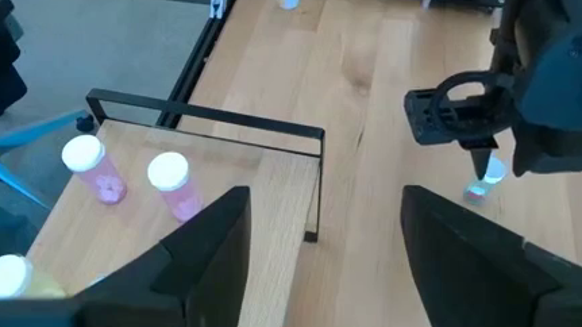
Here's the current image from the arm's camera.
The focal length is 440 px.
Given that the pale yellow bottle won't move, must the bottle cap at (169, 165) go left or right to reach it?
Answer:
left
Is the bottle cap at (169, 165) narrow enough for the jaws at an opening of 2 in?
Answer:
yep
In image coordinates, must the bottle cap at (169, 165) move up or down to reach the pale yellow bottle?
Answer:
down
